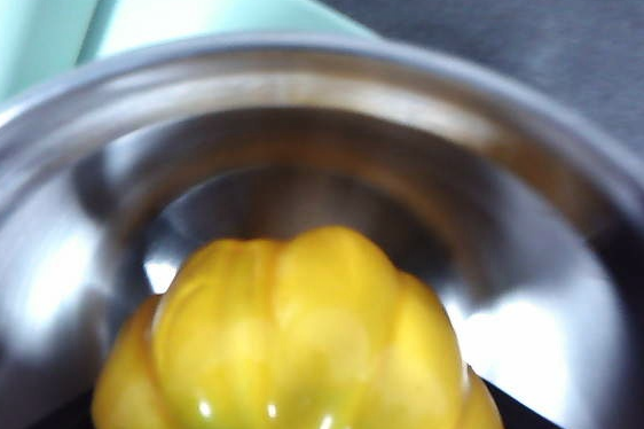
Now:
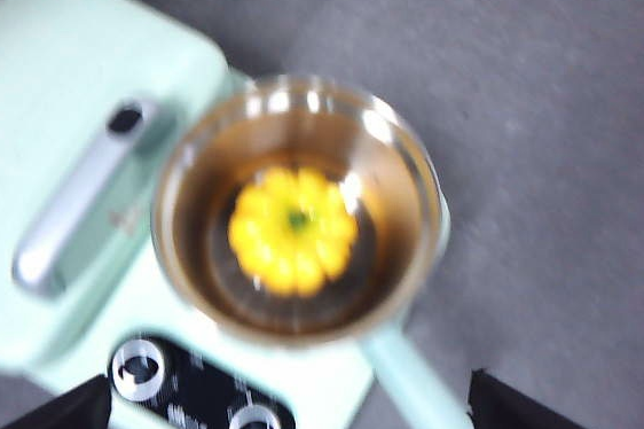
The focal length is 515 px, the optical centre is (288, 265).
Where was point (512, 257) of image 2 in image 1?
out of view
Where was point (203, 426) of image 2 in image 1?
out of view
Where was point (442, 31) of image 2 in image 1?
out of view
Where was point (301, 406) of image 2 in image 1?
out of view
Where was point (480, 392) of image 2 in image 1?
on the gripper
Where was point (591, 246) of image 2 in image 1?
out of view
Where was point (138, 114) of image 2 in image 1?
out of view
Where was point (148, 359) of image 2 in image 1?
out of view
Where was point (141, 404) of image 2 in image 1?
out of view
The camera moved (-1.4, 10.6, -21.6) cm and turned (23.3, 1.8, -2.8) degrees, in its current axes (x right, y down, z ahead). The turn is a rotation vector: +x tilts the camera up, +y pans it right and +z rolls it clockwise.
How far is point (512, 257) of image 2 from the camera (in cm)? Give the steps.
Same point in image 1: out of view, so can't triangulate
Estimated depth ≈ 41.4 cm
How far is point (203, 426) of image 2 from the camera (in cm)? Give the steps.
Same point in image 1: out of view, so can't triangulate
Estimated depth ≈ 33.6 cm
